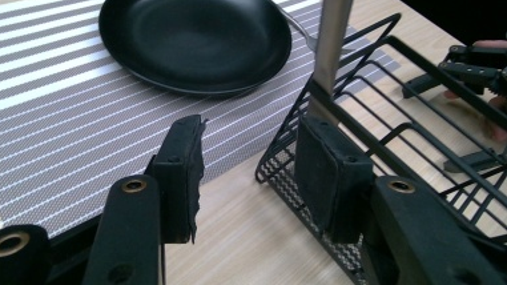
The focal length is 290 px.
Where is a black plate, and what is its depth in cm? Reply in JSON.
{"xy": [196, 32], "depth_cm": 33.7}
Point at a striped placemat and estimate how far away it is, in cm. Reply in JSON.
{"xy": [68, 121], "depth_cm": 25.5}
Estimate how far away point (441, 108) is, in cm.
34.1
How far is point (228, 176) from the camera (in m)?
0.250
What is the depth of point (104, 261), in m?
0.049
